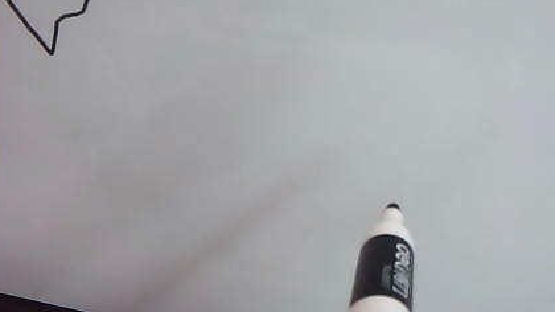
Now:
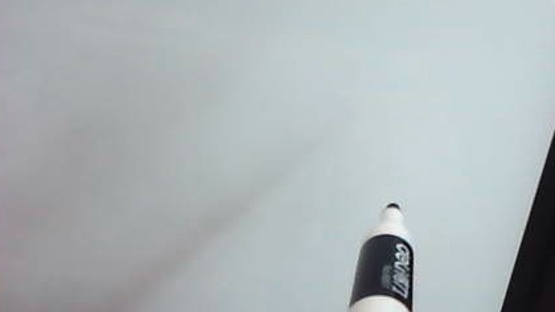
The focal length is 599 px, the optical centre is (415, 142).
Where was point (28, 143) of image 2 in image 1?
[182, 145]
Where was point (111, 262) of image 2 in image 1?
[246, 261]
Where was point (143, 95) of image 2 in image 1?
[292, 105]
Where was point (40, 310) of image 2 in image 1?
[176, 302]
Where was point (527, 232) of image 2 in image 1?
out of view
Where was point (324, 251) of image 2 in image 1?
[449, 267]
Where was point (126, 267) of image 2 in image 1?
[259, 267]
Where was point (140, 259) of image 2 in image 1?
[273, 261]
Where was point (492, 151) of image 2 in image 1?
out of view
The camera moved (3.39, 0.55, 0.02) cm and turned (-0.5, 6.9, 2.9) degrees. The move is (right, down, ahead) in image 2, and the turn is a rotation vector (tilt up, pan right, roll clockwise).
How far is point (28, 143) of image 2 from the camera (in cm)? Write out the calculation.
Match in image 1: (182, 145)
Lens distortion: small
With the camera's turn undone = (182, 145) rotated by (0.5, -6.9, -2.9) degrees = (95, 154)
Disparity in x = 95 − 28 = 67 px
Pixels from centre = 95 − 415 = -320 px
Depth = (focal length × move right − pixels from centre × move ahead) / disparity = (599 × 3.39 − (-320) × 0.02) / 67 = (2030.61 − (-6.4)) / 67 = 2037.01 / 67 = 30.4 cm
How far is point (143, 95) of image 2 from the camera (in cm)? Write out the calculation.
Match in image 1: (292, 105)
Lens distortion: small
With the camera's turn undone = (292, 105) rotated by (0.5, -6.9, -2.9) degrees = (213, 107)
Disparity in x = 213 − 143 = 70 px
Pixels from centre = 213 − 415 = -202 px
Depth = (focal length × move right − pixels from centre × move ahead) / disparity = (599 × 3.39 − (-202) × 0.02) / 70 = (2030.61 − (-4.04)) / 70 = 2034.65 / 70 = 29.1 cm
